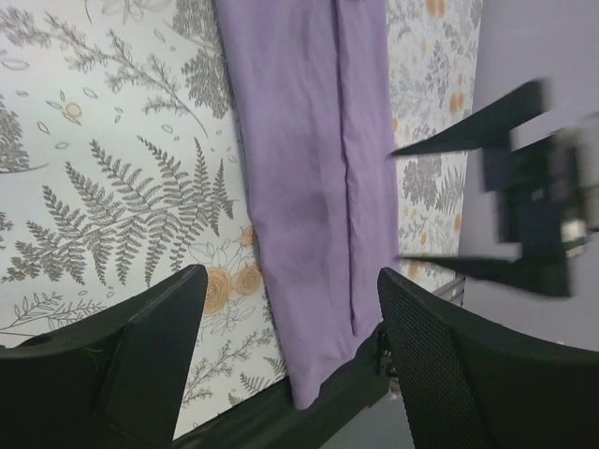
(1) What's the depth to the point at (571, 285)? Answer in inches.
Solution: 8.7in
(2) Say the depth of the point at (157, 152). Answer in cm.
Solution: 24.6cm
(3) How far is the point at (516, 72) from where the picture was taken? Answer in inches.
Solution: 27.9in
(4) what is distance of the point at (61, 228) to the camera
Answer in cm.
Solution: 20.8cm
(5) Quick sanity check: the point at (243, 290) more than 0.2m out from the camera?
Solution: yes
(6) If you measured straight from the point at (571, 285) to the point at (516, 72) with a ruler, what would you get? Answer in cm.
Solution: 65.2cm
